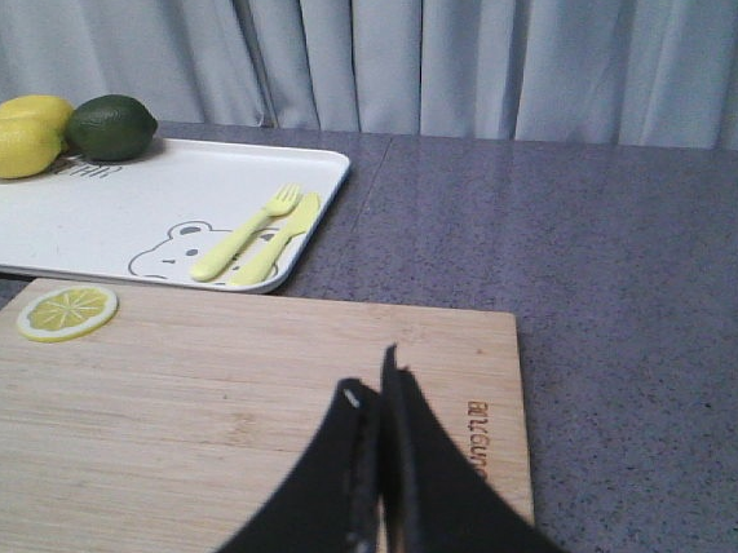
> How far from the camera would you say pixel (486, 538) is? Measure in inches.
It's about 2.7 inches away.
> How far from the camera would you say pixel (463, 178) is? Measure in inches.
It's about 25.2 inches away.
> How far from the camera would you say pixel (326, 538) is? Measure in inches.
It's about 2.7 inches away.
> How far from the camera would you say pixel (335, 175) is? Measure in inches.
It's about 25.0 inches away.
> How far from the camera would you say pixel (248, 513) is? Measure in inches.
It's about 11.2 inches away.
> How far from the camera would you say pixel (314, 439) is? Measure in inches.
It's about 3.6 inches away.
